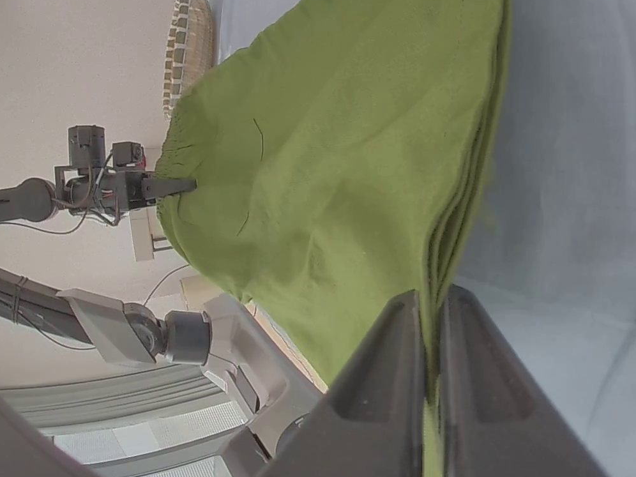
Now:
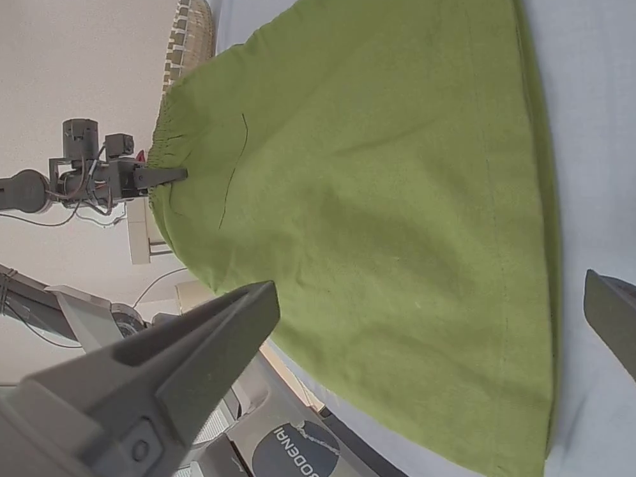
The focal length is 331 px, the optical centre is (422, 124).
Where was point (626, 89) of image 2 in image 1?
out of view
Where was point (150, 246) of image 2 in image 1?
[153, 242]
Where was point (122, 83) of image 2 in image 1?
[120, 83]
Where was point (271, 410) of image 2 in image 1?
[291, 402]
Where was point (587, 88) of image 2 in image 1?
[605, 90]
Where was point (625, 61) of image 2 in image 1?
out of view
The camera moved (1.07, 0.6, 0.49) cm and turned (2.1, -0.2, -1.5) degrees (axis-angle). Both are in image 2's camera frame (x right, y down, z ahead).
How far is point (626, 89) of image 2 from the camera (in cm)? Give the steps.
In image 1: out of view, so can't triangulate
Depth by eye ≈ 9.7 cm
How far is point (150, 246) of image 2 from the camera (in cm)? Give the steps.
In image 1: (153, 242)
Lens distortion: too large to triangulate
Depth by eye ≈ 249.2 cm
